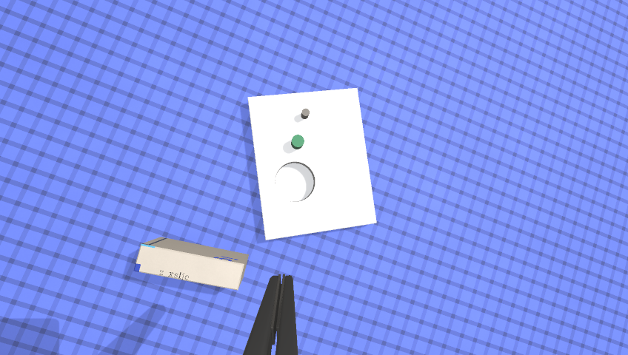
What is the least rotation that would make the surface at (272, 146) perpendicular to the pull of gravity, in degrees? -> 0°.
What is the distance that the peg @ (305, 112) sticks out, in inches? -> 0.4in.
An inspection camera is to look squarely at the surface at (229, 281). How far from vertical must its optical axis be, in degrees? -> 0°.
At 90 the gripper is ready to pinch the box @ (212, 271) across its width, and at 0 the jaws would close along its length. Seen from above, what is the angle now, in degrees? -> 13°.
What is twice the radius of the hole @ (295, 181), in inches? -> 1.2in.
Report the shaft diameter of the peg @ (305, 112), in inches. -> 0.2in.
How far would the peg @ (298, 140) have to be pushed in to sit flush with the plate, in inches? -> 0.4in.
